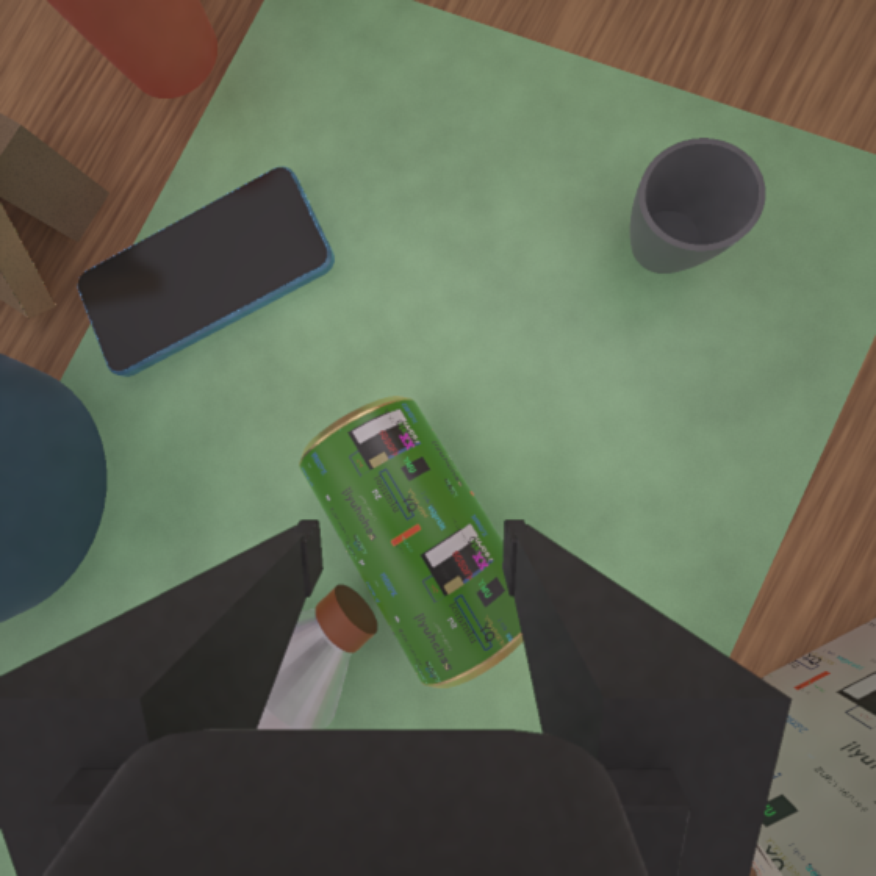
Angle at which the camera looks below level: 82 deg
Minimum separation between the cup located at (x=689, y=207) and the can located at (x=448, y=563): 0.138m
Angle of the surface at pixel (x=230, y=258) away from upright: 90 deg
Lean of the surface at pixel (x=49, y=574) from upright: 10 deg
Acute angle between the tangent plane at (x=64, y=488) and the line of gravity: 9 deg
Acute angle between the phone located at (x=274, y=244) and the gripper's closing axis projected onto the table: 26 deg
